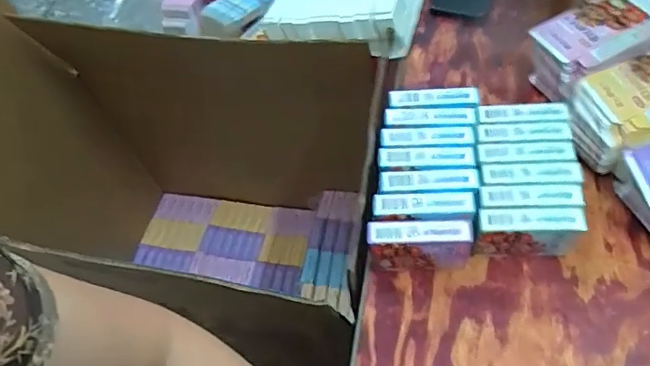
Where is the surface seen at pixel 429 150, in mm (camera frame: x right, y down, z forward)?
(103, -32, 510)

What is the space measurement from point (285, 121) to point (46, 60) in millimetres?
401

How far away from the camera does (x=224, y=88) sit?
77.2cm

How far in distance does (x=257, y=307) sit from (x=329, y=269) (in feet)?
0.72

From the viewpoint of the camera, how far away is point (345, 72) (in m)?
0.68

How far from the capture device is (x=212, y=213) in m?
1.23

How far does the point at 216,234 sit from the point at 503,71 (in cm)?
74.2

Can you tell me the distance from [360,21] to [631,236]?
1.285 ft

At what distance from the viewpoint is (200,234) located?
1210 mm

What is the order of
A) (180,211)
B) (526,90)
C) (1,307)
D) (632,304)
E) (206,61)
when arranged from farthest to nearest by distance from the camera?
(180,211) > (206,61) > (526,90) > (632,304) > (1,307)

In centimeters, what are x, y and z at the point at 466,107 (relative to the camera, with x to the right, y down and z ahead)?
(14.5, -7.7, 53.0)

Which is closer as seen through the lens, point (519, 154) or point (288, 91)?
point (519, 154)

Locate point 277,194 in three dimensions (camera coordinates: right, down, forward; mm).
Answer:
(-95, 23, 1112)

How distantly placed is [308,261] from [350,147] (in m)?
0.26

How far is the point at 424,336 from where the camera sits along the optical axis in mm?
480

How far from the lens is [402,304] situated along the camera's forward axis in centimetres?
50.1

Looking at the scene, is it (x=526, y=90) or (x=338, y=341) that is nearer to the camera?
(x=526, y=90)

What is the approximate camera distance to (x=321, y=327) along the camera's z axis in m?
0.77

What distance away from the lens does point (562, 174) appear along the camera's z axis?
473 mm

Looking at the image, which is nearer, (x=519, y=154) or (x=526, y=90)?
(x=519, y=154)

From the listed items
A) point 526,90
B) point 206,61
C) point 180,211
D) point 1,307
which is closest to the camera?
point 1,307

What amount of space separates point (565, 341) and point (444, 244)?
0.460 ft

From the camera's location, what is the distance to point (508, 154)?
49.3cm
